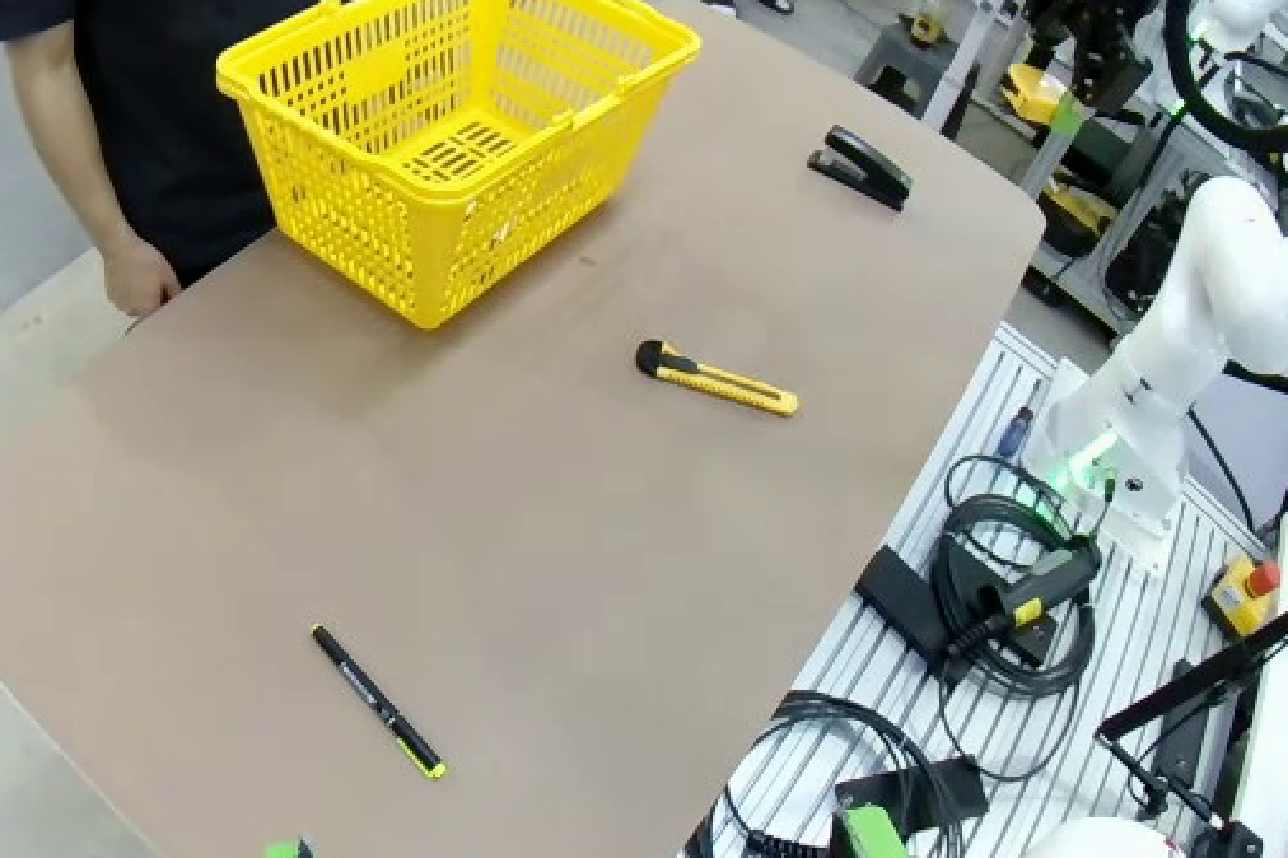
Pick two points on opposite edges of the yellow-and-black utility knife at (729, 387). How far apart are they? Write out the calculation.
Physical size ≈ 14.4 cm
Edges: (637, 351), (793, 412)
Size in the image = √((793 − 637)² + (412 − 351)²) = 168 px
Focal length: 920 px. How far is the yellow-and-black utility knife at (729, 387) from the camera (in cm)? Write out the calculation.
Distance from the camera = focal length × physical size / size in the image = 920 × 14.4 / 168 = 78.9 cm
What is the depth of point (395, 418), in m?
0.715
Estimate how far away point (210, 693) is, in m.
0.597
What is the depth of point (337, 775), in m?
0.583
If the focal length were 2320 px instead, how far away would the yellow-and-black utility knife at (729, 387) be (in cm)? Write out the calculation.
Distance from the camera = focal length × physical size / size in the image = 2320 × 14.4 / 168 = 198.9 cm
